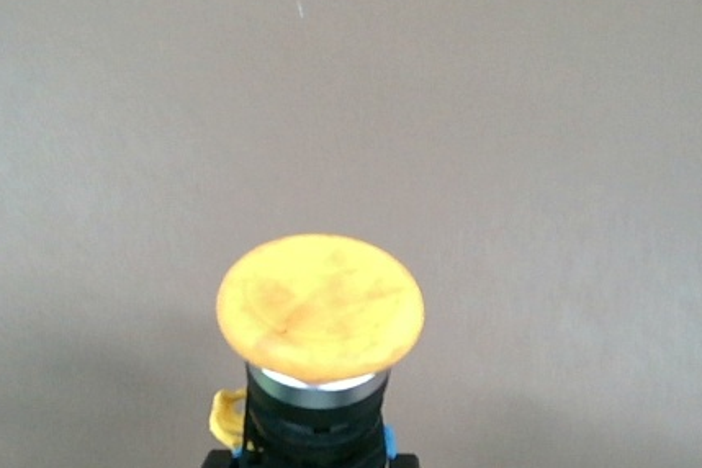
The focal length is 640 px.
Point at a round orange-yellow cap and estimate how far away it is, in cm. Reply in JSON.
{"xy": [319, 308], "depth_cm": 11.4}
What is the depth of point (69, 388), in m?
0.311
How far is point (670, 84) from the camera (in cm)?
32.6
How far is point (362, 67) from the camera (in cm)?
32.6
